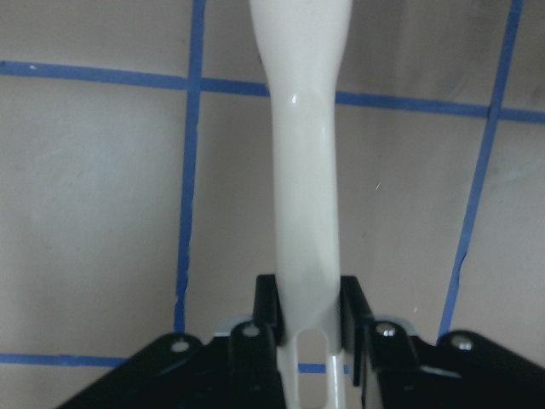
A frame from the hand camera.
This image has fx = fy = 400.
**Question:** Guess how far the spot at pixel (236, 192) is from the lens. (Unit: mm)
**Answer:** 325 mm

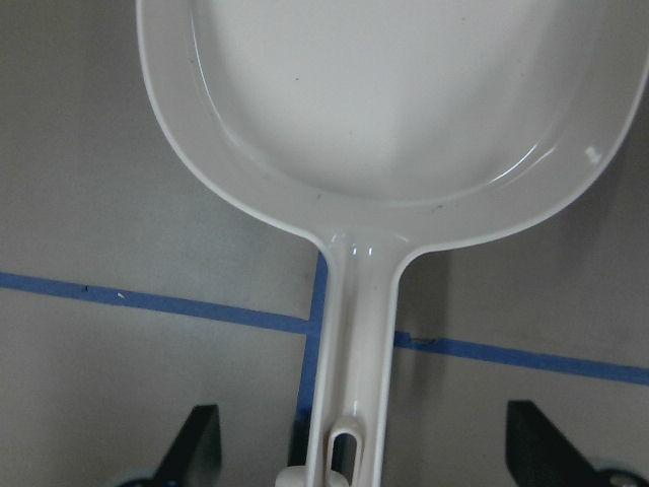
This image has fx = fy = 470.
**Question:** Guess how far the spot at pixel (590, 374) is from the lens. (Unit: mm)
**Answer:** 268 mm

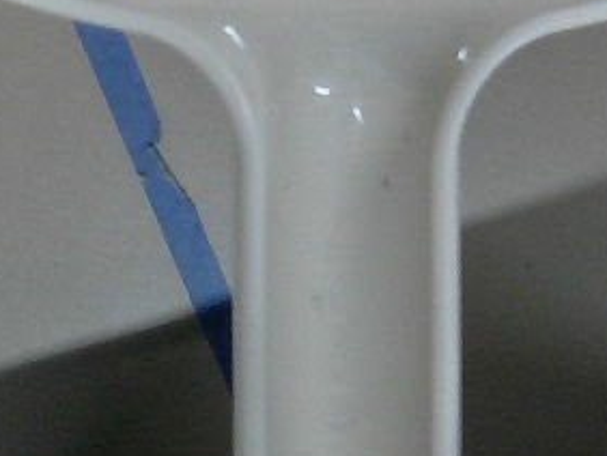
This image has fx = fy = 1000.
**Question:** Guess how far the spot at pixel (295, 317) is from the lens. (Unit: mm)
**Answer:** 143 mm

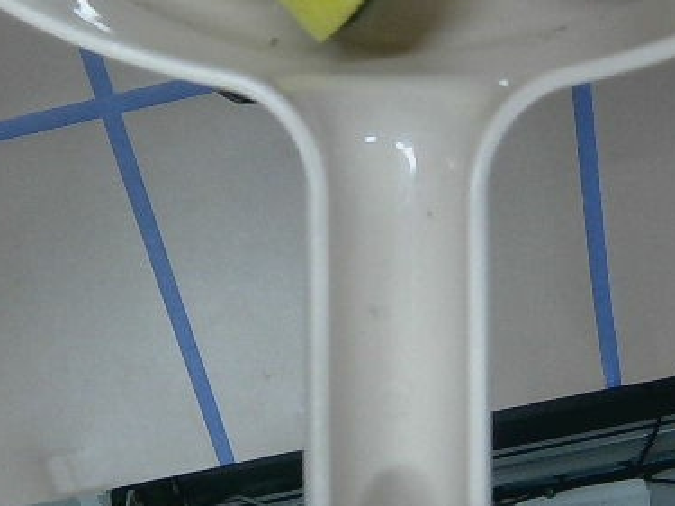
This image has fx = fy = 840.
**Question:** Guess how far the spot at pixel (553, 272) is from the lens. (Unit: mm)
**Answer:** 462 mm

